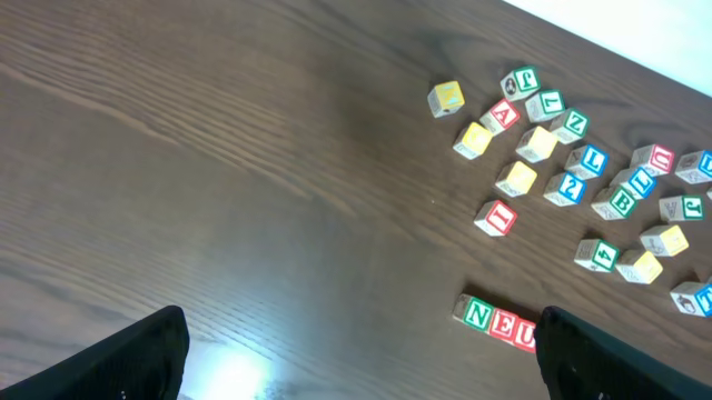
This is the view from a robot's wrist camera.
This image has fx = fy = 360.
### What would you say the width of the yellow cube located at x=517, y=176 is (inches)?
approximately 1.5in

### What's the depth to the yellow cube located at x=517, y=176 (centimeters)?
approximately 42.5cm

